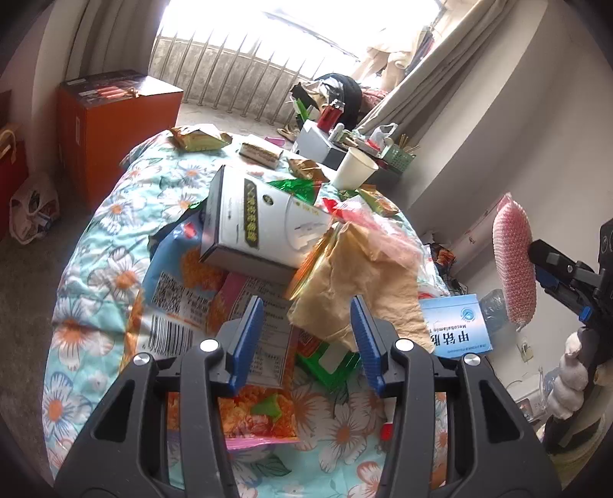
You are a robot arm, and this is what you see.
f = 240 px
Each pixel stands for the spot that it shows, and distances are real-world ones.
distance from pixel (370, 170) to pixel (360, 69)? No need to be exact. 207cm
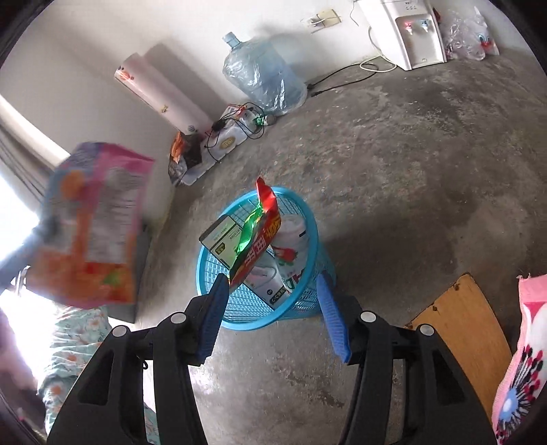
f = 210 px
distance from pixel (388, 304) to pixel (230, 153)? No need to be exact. 96cm
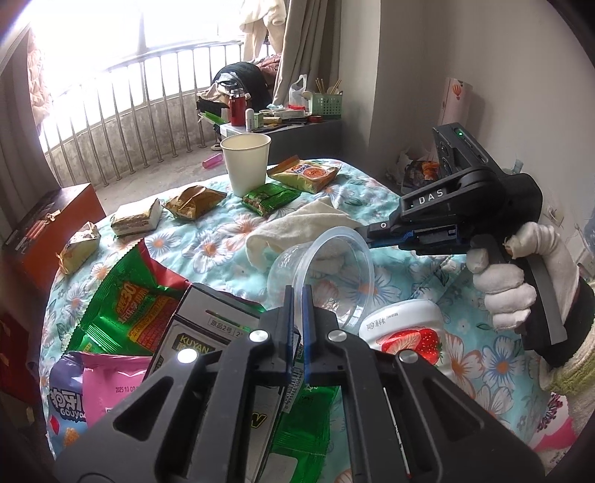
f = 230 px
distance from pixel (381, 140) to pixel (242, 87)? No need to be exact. 91cm
